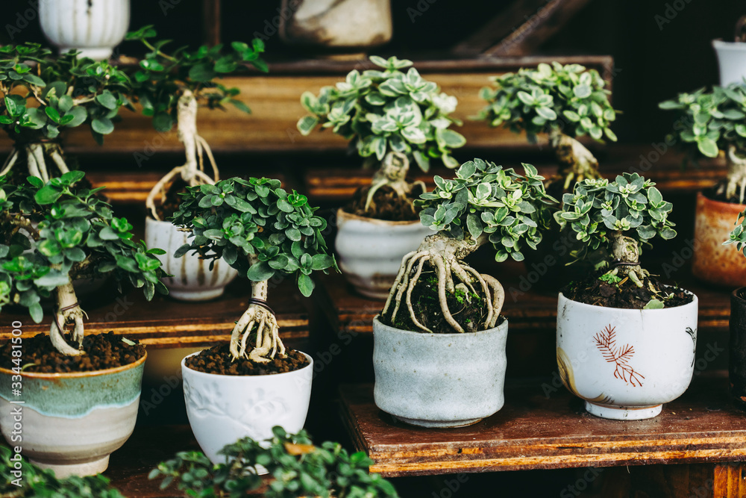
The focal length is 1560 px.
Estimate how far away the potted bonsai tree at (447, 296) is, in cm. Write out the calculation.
Edges: (490, 163), (421, 426)
Actual size ≈ 16.5 cm
Size in the image = √((490 - 421)² + (426 - 163)²) = 272 px
Depth = focal length · actual size / size in the image = 1560 · 16.5 / 272 = 94.6 cm
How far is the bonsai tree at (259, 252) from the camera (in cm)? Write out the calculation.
Edges: (254, 177), (254, 361)
Actual size ≈ 11.0 cm
Size in the image = 361 - 177 = 184 px
Depth = focal length · actual size / size in the image = 1560 · 11.0 / 184 = 93.3 cm
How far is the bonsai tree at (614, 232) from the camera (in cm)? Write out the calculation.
Edges: (626, 173), (627, 308)
Actual size ≈ 8.3 cm
Size in the image = √((627 - 626)² + (308 - 173)²) = 135 px
Depth = focal length · actual size / size in the image = 1560 · 8.3 / 135 = 95.9 cm
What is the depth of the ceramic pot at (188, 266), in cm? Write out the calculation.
Edges: (145, 218), (229, 283)
Actual size ≈ 7.0 cm
Size in the image = √((229 - 145)² + (283 - 218)²) = 106 px
Depth = focal length · actual size / size in the image = 1560 · 7.0 / 106 = 103.0 cm
